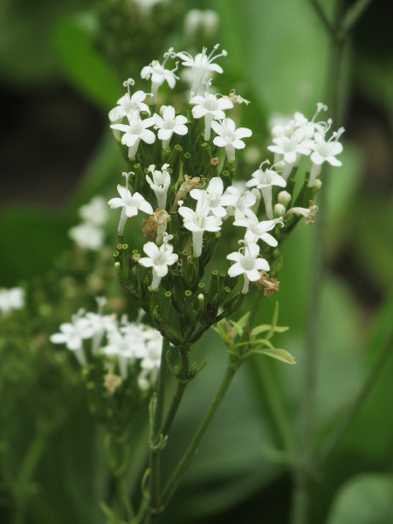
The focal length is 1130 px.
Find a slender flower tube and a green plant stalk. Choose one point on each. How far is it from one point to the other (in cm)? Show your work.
Slender flower tube: pixel (128, 204), depth ≈ 20.6 cm
Green plant stalk: pixel (158, 430), depth ≈ 21.6 cm
Difference in the image plane ≈ 4.3 cm
Depth difference = 21.6 − 20.6 = 1.0 cm
Distance = √(difference in the image plane² + depth difference²) = √(4.3² + 1.0²) = 4.4 cm
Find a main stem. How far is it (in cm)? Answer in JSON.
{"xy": [198, 434], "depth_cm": 21.6}
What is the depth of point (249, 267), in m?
0.205
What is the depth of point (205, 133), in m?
0.211
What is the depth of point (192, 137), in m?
0.213
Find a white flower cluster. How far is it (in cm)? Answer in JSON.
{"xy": [216, 191], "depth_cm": 20.3}
